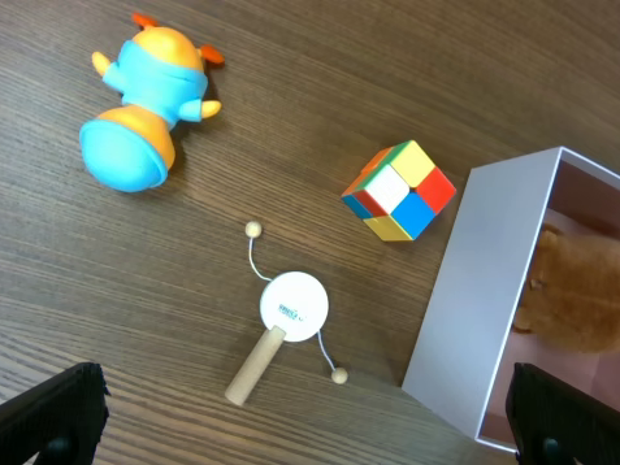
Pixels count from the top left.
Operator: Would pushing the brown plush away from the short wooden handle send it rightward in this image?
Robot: yes
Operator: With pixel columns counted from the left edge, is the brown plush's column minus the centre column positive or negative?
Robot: positive
